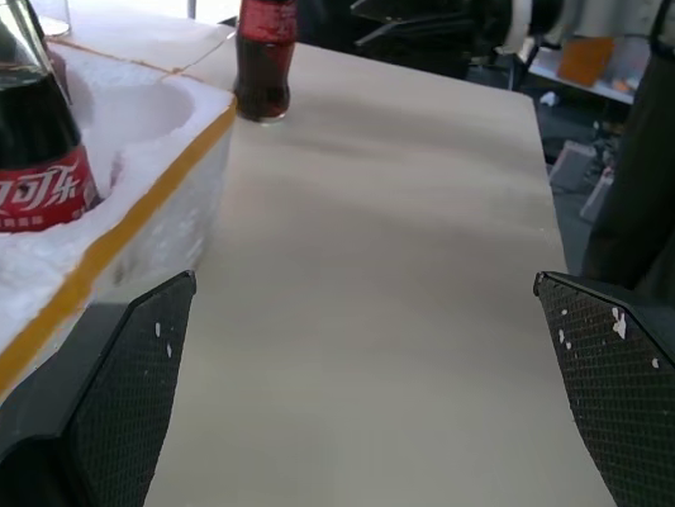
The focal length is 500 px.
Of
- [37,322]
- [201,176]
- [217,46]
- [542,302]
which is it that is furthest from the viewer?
[217,46]

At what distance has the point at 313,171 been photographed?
17.01 inches

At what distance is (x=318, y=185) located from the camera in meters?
0.417

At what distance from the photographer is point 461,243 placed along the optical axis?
0.387 m

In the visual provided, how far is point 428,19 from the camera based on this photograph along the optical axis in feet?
1.225

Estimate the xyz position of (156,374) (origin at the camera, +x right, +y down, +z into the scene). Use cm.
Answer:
(-2.9, 2.0, 8.0)

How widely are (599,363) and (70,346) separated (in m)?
0.081

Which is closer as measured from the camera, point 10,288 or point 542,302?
point 542,302

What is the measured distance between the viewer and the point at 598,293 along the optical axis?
0.087 metres

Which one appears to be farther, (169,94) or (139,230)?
(169,94)

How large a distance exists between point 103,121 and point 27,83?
4.20 inches

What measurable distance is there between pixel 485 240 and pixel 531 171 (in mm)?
148

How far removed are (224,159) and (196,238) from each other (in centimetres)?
4.9

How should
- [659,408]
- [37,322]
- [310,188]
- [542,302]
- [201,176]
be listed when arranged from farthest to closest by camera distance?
[310,188], [201,176], [37,322], [542,302], [659,408]

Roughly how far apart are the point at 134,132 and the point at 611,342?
0.258m

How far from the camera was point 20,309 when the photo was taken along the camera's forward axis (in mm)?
151

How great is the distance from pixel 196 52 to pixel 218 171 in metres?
0.381

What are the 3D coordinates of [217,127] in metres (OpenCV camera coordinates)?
(-0.064, -0.067, 0.263)

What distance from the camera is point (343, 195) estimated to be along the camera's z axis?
41.1 cm

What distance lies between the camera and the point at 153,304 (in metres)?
0.081

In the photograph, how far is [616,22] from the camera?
0.365 meters

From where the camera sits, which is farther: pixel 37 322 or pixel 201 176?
pixel 201 176

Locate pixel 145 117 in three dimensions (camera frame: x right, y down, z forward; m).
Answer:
(-0.108, -0.077, 0.275)
